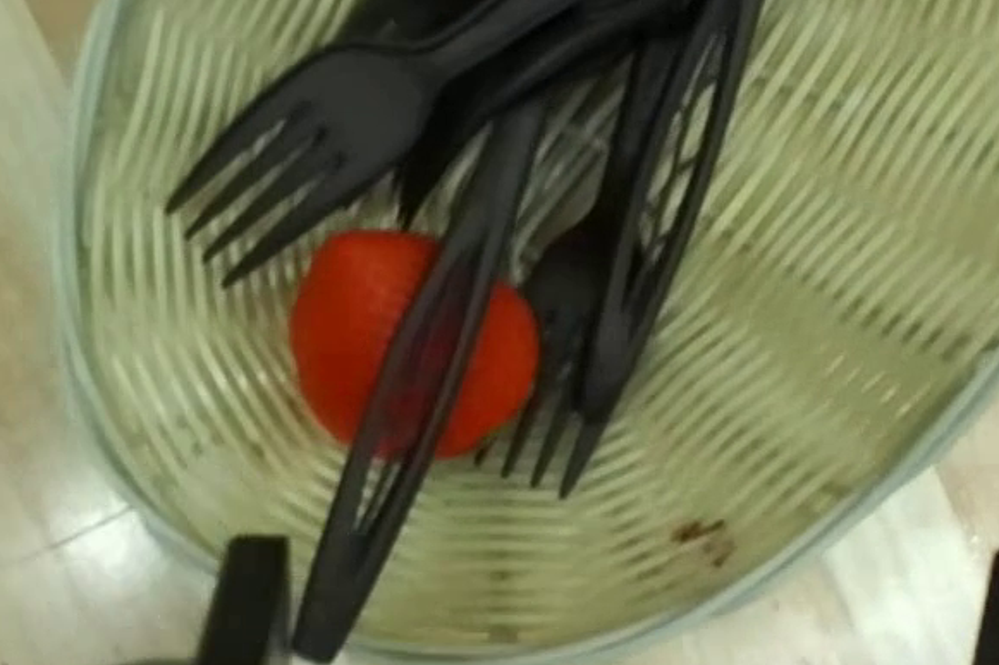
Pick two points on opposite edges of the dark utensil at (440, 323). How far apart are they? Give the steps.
Actual size ~ 10.2 cm
Endpoints: (316, 658), (521, 107)
Apparent size = sqrt((521 - 316)**2 + (658 - 107)**2) = 588 px
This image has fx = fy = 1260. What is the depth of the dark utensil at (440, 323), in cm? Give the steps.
Distance = focal length * actual size / apparent size = 1260 * 10.2 / 588 = 21.9 cm
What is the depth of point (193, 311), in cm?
24.0
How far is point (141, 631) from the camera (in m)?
0.30
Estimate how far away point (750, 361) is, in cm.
23.9
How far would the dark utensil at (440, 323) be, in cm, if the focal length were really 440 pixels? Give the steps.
Distance = focal length * actual size / apparent size = 440 * 10.2 / 588 = 7.6 cm
